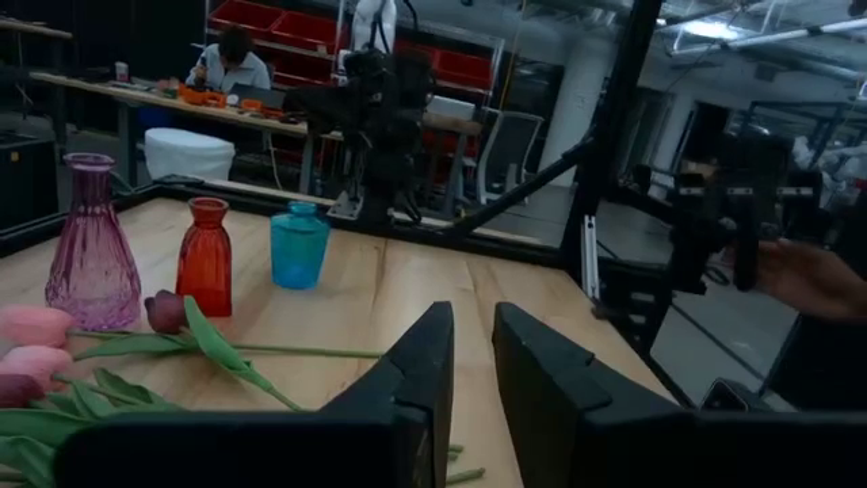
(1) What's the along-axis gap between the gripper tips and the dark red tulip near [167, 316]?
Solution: About 239 mm along the axis.
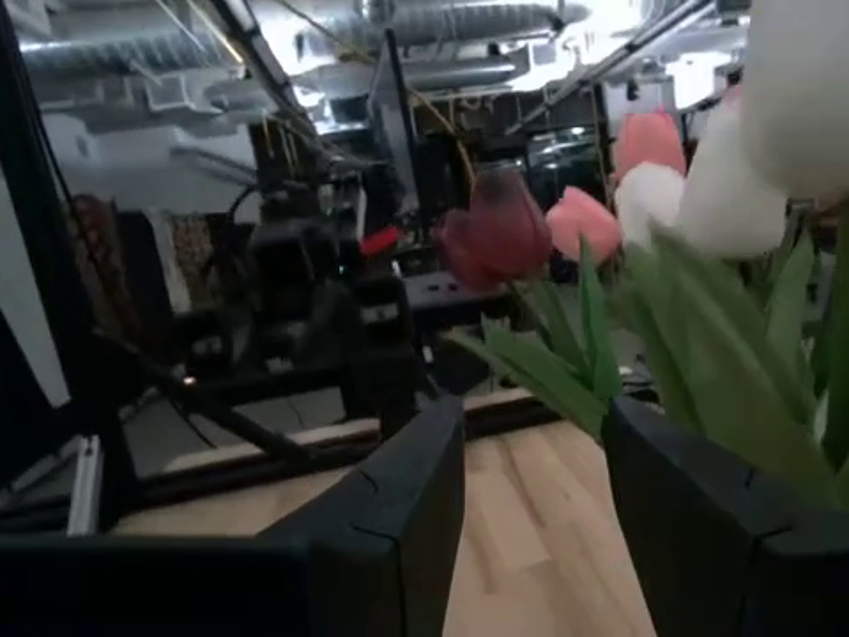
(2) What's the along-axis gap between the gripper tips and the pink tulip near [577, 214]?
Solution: About 239 mm along the axis.
